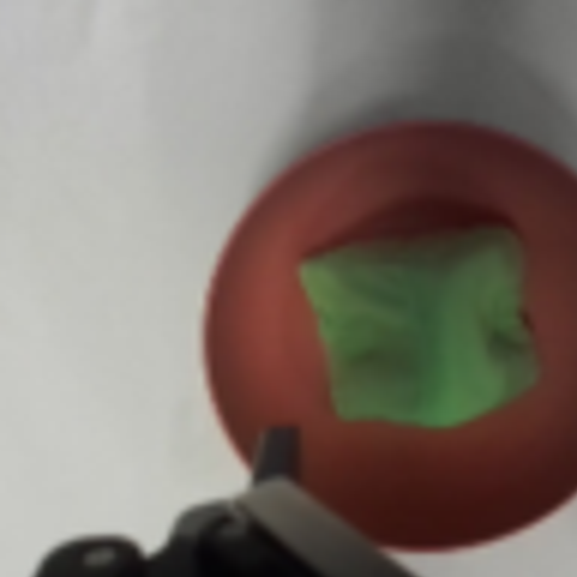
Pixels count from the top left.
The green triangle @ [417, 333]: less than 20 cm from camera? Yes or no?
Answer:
no
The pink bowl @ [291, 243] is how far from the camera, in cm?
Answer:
about 32.6 cm
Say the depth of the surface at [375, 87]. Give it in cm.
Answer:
about 32.5 cm
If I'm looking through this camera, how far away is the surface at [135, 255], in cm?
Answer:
about 34.9 cm
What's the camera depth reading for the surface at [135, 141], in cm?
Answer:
about 34.0 cm
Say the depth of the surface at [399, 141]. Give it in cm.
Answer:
about 28.5 cm
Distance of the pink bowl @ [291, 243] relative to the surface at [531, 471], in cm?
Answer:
about 14.8 cm
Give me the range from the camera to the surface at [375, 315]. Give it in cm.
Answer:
about 31.1 cm
